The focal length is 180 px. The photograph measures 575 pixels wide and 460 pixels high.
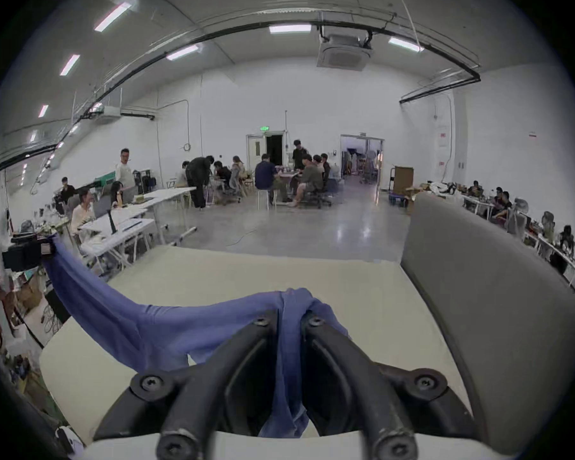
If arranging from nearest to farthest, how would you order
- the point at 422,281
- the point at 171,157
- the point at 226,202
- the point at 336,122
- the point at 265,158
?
the point at 422,281
the point at 265,158
the point at 226,202
the point at 336,122
the point at 171,157

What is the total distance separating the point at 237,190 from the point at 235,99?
415.4 centimetres

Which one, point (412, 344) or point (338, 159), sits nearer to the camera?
point (412, 344)

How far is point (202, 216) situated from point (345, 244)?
2.991m

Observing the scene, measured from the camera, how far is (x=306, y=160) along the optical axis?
391.4 centimetres

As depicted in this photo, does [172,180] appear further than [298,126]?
No

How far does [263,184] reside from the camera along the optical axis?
12.256ft

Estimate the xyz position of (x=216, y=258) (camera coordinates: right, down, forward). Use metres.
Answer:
(-0.497, 0.198, 1.203)

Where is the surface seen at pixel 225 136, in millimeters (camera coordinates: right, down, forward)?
(-2382, -3611, 6180)

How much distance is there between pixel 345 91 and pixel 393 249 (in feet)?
19.857

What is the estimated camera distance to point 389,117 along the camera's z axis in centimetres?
526.3

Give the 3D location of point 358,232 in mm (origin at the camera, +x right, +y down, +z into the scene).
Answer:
(1196, 40, 2908)

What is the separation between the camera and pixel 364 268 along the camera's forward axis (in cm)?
105.8

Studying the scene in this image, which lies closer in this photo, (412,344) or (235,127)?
(412,344)

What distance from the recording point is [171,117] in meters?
5.889

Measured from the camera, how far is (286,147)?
618.2 cm

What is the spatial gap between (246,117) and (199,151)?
2.355 meters

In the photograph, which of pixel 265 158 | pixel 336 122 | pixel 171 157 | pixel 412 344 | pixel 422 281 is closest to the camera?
pixel 412 344

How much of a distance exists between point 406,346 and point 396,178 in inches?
201.29

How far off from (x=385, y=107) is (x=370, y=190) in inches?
132.30

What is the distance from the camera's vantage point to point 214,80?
5.257 m

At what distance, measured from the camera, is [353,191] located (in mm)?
6139

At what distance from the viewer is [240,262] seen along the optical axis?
115.0 cm
